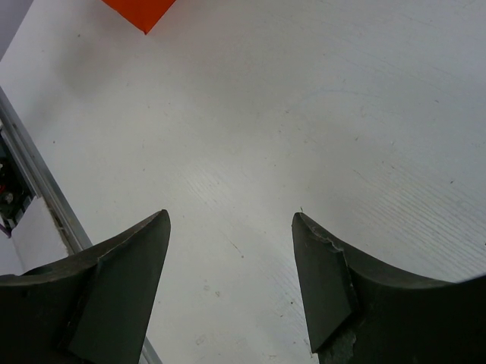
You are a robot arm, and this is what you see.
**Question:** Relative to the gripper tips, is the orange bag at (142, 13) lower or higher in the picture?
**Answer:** The orange bag at (142, 13) is higher in the picture.

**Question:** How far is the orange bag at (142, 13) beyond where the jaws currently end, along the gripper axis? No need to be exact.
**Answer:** Looks like 38 cm.

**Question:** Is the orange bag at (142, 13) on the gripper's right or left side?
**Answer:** Going by the photo, left.

